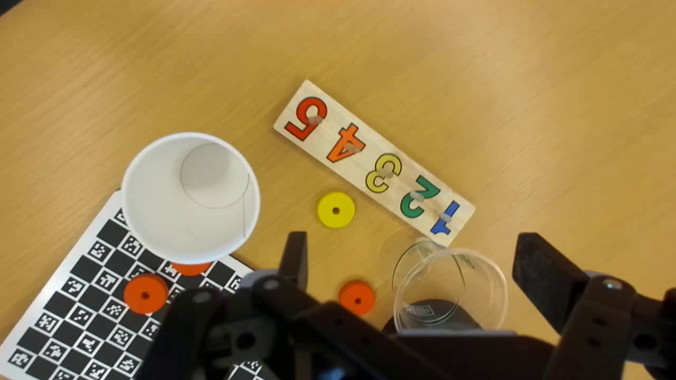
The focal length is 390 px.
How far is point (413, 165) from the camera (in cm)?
37.9
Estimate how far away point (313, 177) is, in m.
0.376
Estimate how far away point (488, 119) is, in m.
0.394
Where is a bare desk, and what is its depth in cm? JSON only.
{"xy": [554, 131], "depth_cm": 40.8}
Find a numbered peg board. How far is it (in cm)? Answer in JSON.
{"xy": [374, 161], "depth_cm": 37.1}
